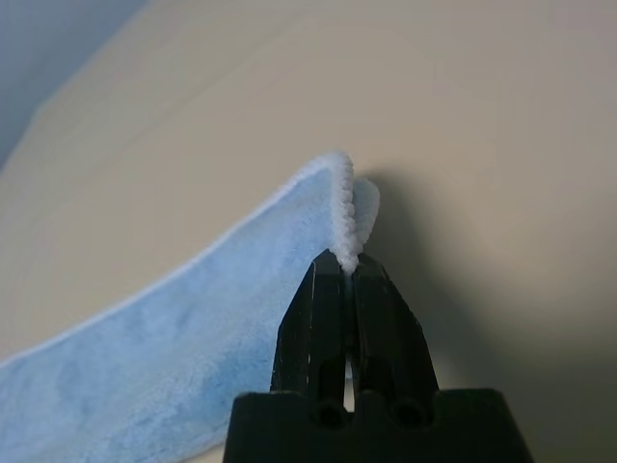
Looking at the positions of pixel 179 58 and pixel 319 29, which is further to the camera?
pixel 179 58

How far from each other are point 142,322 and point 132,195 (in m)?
0.169

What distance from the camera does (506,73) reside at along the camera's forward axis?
175 mm

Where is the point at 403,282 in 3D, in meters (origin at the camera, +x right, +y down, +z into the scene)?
(0.041, 0.021, 0.154)

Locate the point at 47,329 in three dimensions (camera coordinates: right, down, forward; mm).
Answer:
(-210, 81, 308)

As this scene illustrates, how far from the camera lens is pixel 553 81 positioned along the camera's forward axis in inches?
6.24

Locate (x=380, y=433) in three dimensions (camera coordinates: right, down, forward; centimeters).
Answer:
(1.2, 3.1, 5.7)

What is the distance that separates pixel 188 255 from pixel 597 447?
0.214 metres

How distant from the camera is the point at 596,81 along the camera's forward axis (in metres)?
0.148

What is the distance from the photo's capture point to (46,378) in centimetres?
24.5

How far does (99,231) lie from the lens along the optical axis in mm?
348

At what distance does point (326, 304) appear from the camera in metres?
0.098

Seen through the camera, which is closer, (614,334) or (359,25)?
(614,334)

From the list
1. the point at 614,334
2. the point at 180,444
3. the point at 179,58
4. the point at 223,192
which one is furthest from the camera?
the point at 179,58

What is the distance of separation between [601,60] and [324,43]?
18.6 centimetres

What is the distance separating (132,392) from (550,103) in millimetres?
236

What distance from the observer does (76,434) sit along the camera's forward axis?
8.10 inches

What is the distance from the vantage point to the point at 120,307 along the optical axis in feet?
0.759

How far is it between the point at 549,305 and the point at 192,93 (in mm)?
377

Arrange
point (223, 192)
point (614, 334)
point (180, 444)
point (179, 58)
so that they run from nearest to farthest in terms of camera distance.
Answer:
point (614, 334) < point (180, 444) < point (223, 192) < point (179, 58)

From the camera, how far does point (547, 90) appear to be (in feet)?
0.520

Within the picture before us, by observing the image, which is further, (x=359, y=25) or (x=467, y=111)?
(x=359, y=25)

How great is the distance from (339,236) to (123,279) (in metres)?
0.214
